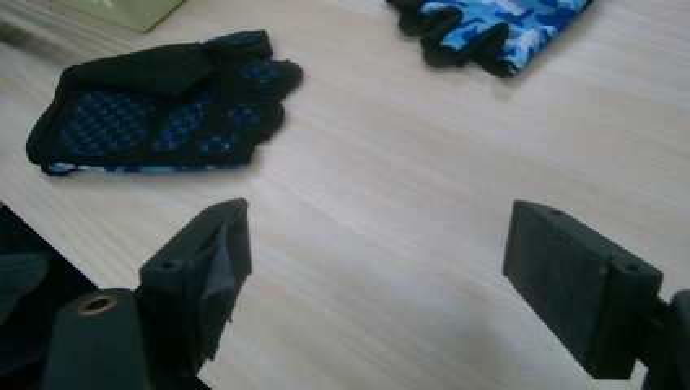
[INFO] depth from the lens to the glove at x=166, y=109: 0.171 m.
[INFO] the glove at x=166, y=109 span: 0.125 m.
